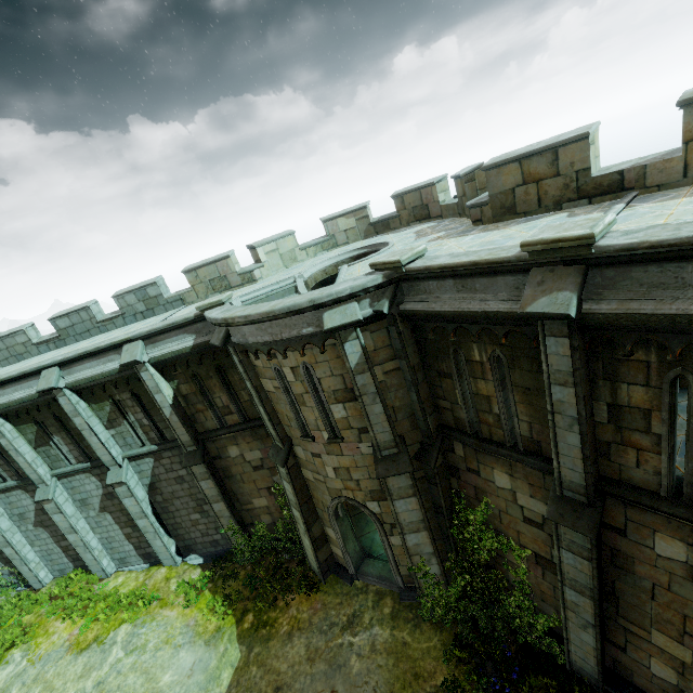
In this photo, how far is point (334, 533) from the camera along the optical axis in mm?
12172

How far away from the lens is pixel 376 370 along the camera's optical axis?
878 cm

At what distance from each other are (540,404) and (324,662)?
404 inches

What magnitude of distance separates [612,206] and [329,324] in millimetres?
5924

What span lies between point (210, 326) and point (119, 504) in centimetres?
991

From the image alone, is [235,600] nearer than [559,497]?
No

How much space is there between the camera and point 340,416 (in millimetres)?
9516

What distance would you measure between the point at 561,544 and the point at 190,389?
12001 mm

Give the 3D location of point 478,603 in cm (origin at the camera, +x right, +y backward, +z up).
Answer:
(388, -1023, -759)

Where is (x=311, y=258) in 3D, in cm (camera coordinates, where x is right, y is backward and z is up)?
(-166, -1634, 416)

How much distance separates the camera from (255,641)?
11672 millimetres

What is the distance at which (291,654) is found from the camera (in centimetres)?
1095

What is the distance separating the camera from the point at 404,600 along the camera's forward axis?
11305 mm

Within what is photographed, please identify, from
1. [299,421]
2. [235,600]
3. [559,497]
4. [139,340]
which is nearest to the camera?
[559,497]

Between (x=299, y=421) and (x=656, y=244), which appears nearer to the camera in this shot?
(x=656, y=244)

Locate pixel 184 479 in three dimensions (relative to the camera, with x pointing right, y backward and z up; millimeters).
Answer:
(-6716, -14375, -5503)

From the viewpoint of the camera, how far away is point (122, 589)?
49.0 ft

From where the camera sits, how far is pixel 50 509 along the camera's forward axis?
14891mm

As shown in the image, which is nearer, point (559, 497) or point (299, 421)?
point (559, 497)

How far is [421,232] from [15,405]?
16.7 m

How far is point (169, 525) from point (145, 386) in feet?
23.4

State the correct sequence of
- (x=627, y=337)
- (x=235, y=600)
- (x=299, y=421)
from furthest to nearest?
(x=235, y=600)
(x=299, y=421)
(x=627, y=337)

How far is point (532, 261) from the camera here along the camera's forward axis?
17.7ft
